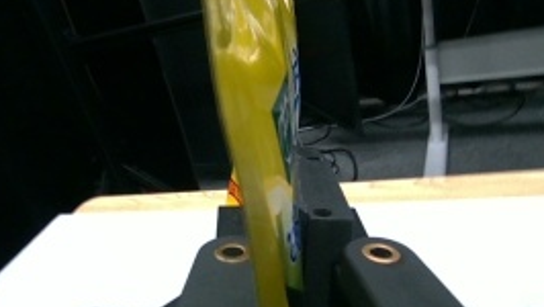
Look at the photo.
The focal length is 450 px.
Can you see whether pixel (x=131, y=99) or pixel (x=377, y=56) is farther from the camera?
From the camera's viewpoint, the farther of pixel (x=131, y=99) and pixel (x=377, y=56) is pixel (x=377, y=56).
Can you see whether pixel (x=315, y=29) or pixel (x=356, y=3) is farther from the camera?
From the camera's viewpoint, the farther of pixel (x=315, y=29) and pixel (x=356, y=3) is pixel (x=356, y=3).
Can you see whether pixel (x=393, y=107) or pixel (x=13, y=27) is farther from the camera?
From the camera's viewpoint, the farther of pixel (x=393, y=107) and pixel (x=13, y=27) is pixel (x=393, y=107).
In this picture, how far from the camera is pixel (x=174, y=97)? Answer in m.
The estimated depth of pixel (x=174, y=97) from the camera is 1.5 metres.
